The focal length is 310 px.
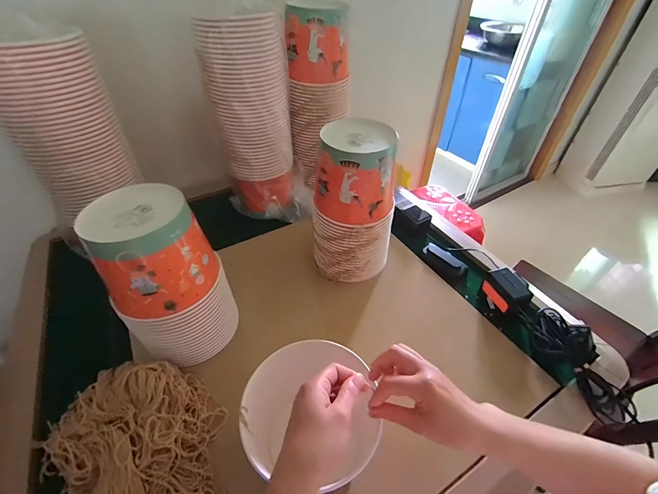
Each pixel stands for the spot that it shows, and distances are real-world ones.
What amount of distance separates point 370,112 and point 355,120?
973 millimetres

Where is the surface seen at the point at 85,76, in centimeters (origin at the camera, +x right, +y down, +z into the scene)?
(-39.5, -27.6, 50.4)

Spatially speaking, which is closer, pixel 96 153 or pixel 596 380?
pixel 596 380

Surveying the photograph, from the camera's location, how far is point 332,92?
0.695 metres

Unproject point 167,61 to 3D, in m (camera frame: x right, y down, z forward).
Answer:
(-0.406, -0.464, 0.781)

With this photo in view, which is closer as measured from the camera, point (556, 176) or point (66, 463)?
point (66, 463)

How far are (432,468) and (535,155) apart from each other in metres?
2.401

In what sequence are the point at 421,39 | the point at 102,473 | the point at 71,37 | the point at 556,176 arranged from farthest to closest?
1. the point at 556,176
2. the point at 421,39
3. the point at 71,37
4. the point at 102,473

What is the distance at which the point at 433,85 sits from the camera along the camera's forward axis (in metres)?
1.290

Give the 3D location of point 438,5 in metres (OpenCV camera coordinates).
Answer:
(0.380, -0.836, 1.080)

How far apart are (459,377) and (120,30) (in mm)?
1024

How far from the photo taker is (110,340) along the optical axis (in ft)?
1.972

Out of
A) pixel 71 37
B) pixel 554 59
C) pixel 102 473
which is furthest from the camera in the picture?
pixel 554 59

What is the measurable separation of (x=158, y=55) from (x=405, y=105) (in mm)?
987

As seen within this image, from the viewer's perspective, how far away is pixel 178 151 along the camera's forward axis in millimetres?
838

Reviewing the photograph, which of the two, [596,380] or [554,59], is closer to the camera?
[596,380]

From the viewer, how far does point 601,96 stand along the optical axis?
2.009m

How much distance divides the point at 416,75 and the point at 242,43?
0.946m

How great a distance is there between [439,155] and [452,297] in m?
2.197

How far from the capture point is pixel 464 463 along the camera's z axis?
0.417 m

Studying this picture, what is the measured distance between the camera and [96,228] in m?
0.384

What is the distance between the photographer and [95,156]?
545 millimetres

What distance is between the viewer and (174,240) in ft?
1.308
